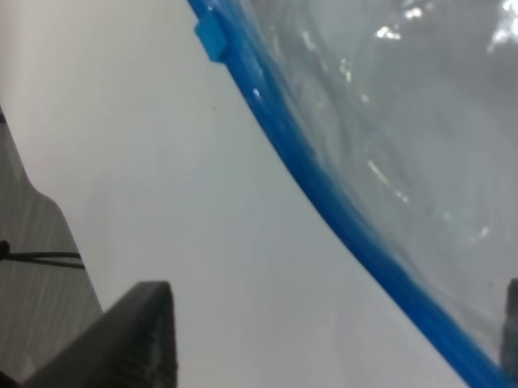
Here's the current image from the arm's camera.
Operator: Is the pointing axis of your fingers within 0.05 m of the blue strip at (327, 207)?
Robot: yes
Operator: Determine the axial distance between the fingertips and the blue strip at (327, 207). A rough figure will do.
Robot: Still 0.09 m.
